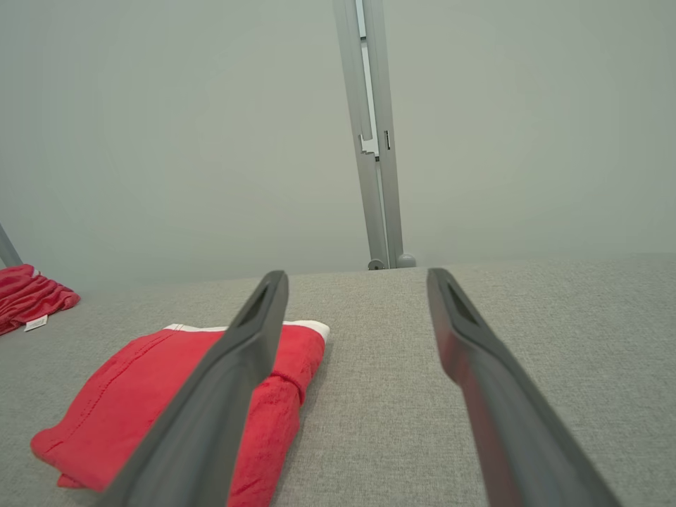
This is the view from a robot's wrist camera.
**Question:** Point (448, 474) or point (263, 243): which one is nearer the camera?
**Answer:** point (448, 474)

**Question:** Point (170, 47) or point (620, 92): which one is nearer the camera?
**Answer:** point (620, 92)

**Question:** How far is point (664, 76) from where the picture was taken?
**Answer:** 53.9cm

